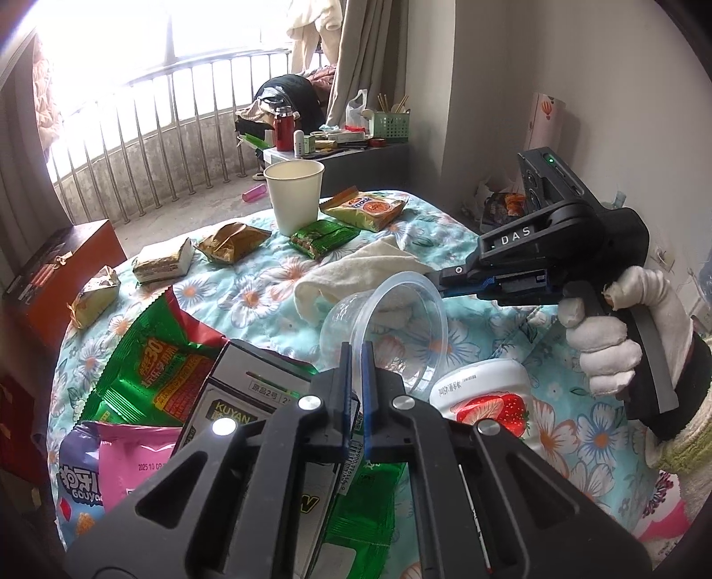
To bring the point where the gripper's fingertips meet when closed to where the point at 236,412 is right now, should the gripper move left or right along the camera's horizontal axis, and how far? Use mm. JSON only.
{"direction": "left", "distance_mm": 59}

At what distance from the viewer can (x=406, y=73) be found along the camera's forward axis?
41.81 inches

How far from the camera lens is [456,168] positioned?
125.8 cm

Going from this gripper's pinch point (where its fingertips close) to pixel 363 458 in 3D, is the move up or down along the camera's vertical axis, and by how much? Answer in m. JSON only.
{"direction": "down", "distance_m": 0.069}

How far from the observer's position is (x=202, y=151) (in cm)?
167.0

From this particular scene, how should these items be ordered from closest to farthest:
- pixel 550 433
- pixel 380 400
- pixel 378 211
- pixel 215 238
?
1. pixel 380 400
2. pixel 550 433
3. pixel 215 238
4. pixel 378 211

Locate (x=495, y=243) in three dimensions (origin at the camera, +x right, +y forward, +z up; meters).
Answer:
(0.091, 0.163, 0.026)

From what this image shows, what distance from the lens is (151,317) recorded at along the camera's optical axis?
5.68 inches

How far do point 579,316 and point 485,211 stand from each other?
1246 mm

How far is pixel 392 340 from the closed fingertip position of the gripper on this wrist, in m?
0.041

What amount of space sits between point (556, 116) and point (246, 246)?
147.2 centimetres

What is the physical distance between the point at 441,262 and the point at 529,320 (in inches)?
4.69

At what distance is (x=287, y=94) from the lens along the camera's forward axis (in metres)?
1.133

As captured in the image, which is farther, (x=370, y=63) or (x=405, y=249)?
(x=370, y=63)

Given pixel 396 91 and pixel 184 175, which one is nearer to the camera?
pixel 396 91

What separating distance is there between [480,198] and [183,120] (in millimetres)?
2104

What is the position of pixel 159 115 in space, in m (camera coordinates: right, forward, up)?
(-1.415, 1.278, 1.193)

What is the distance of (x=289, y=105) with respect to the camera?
3.734 ft

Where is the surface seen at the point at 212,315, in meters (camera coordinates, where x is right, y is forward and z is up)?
(-0.136, 0.229, -0.030)

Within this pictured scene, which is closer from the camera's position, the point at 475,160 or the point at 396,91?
the point at 396,91

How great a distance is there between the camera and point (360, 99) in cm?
103.5

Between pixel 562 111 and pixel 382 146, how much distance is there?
0.974 metres

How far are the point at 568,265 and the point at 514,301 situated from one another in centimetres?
7.1

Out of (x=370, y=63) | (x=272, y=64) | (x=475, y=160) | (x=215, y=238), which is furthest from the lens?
(x=272, y=64)

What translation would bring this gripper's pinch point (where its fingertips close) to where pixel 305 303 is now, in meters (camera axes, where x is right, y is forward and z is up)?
(-0.042, 0.089, 0.018)

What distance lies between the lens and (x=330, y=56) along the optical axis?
1435mm

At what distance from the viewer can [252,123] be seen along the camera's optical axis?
1.318m
